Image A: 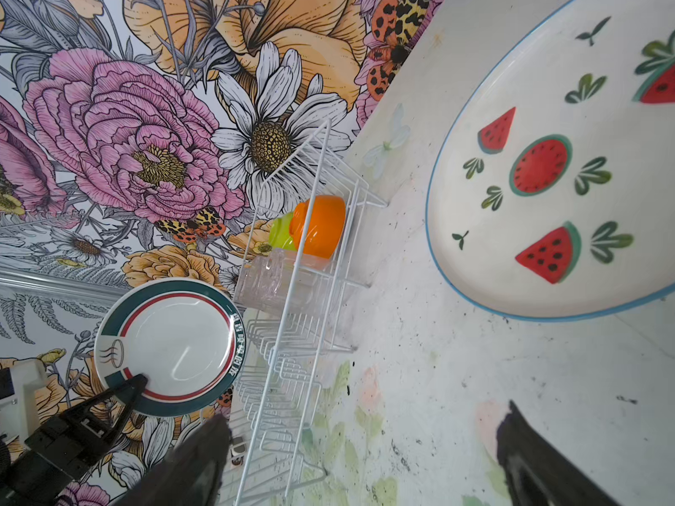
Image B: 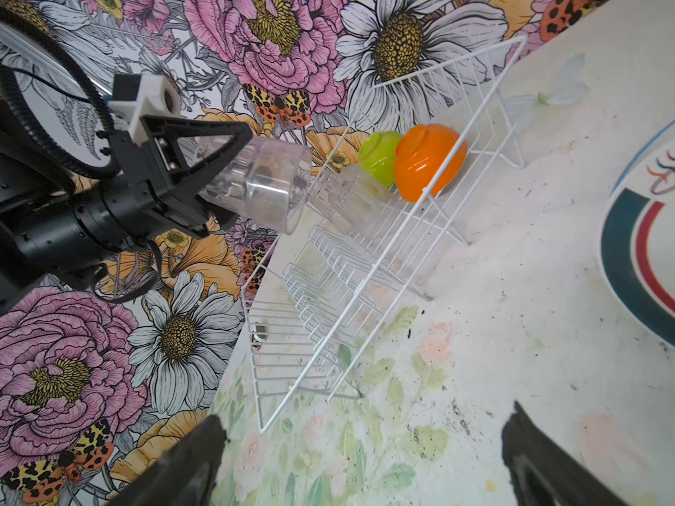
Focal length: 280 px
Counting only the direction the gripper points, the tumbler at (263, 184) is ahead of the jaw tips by 19 centimeters.
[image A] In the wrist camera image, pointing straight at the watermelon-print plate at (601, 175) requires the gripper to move up.
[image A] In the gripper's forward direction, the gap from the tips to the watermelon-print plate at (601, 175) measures 10 centimeters.
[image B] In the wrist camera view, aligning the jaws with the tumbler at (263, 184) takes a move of 8 centimeters to the left and 4 centimeters up.
